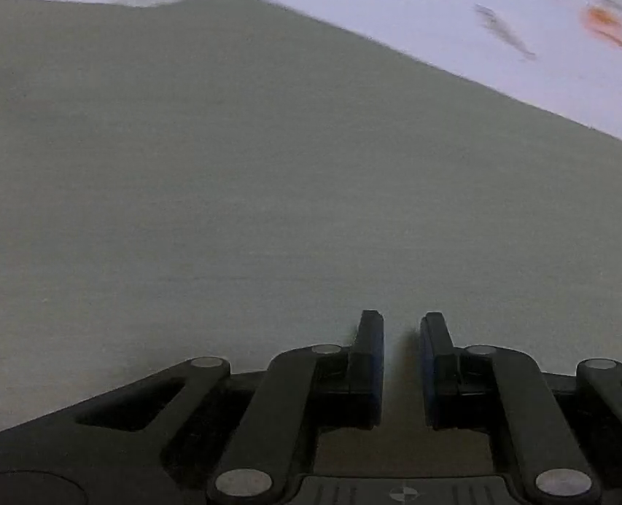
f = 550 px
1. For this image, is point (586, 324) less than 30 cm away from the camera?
Yes
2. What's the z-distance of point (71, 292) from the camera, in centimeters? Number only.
17.6
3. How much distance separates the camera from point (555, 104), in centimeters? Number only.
30.6
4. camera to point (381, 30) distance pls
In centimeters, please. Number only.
30.6
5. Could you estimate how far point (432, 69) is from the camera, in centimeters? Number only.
26.2
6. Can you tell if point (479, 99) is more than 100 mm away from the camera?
Yes
